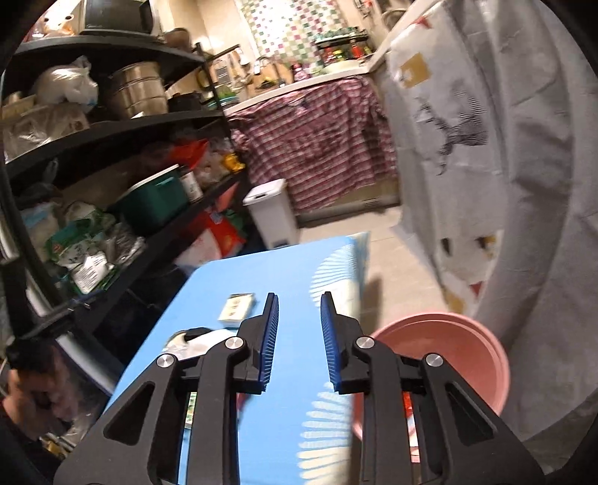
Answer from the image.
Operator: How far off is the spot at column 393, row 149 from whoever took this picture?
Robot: 102.7 cm.
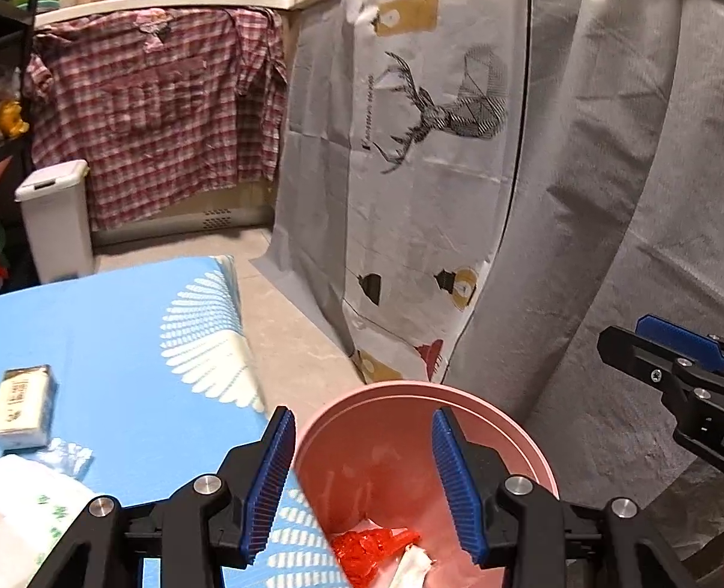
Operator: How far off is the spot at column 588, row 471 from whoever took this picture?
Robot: 31.6 cm.
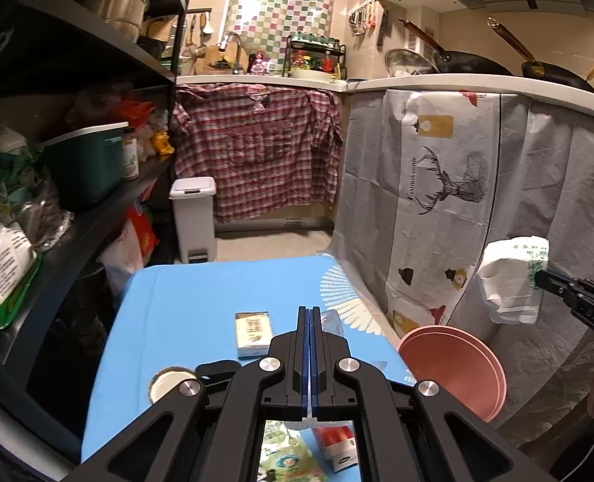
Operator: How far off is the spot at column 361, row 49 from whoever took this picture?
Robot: 125.1 cm.
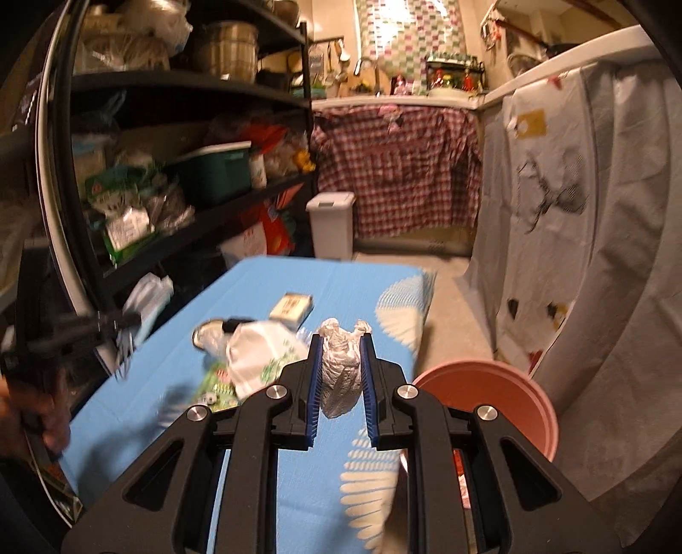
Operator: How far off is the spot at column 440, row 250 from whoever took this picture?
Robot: 137.1 cm.
